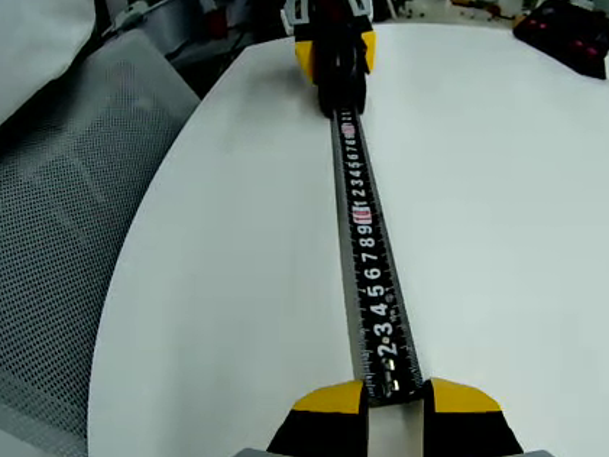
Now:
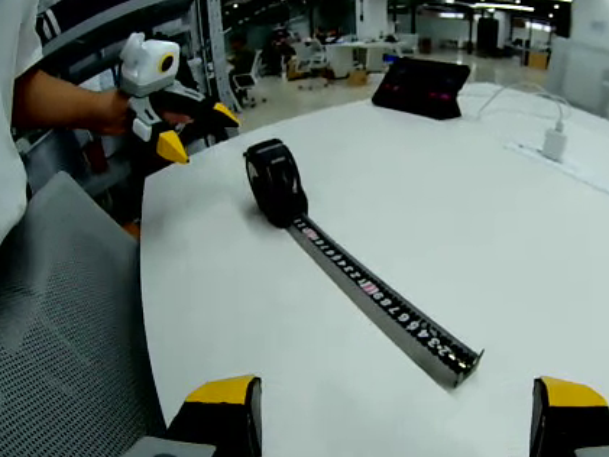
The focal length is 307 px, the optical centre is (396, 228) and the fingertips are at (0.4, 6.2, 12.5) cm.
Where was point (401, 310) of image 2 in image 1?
[377, 262]
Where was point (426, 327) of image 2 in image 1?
[389, 302]
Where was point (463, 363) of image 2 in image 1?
[397, 385]
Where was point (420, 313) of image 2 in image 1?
[395, 279]
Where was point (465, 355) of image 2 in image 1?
[408, 376]
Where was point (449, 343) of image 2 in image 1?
[400, 343]
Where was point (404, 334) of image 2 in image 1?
[356, 296]
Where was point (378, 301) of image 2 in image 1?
[358, 237]
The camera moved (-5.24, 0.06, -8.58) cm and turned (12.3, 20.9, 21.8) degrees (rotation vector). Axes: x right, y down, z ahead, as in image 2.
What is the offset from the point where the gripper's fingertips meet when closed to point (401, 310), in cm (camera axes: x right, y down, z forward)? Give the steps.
Match in image 1: (377, 262)
Lens distortion: small
With the camera's turn undone = (377, 262) rotated by (-12.3, -20.9, -21.8) degrees = (285, 365)
Disparity in x = 285 - 401 = -116 px
Pixels from centre = 285 - 396 = -111 px
Depth = (focal length × move right - pixels from centre × move ahead) / disparity = (307 × (-5.24) - (-111) × (-8.58)) / (-116) = (-1608.68 - 952.38) / (-116) = -2561.06 / (-116) = 22.1 cm
Right of the camera = (x - centre x) × depth / focal length = (401 - 396) × 22.1 / 307 = 0.4 cm
Down from the camera = (y - centre y) × depth / focal length = (310 - 228) × 22.1 / 307 = 5.9 cm
Offset = (right, down, depth) - fingertips = (0.4, 5.9, 22.1) - (0.4, 6.2, 12.5) = (0.0, -0.3, 9.6) cm
Would closing now pinch that exact spot? no
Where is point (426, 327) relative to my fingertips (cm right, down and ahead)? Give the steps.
Match in image 1: (389, 302)
Lens distortion: small
With the camera's turn undone = (389, 302) rotated by (-12.3, -20.9, -21.8) degrees = (315, 403)
Disparity in x = 315 - 426 = -111 px
Pixels from centre = 315 - 396 = -81 px
Depth = (focal length × move right - pixels from centre × move ahead) / disparity = (307 × (-5.24) - (-81) × (-8.58)) / (-111) = (-1608.68 - 694.98) / (-111) = -2303.66 / (-111) = 20.8 cm
Right of the camera ≈ 2.1 cm
Down from the camera ≈ 6.9 cm
Offset = (right, down, depth) - fingertips = (2.1, 6.9, 20.8) - (0.4, 6.2, 12.5) = (1.7, 0.7, 8.3) cm
Would closing now pinch that exact spot? no
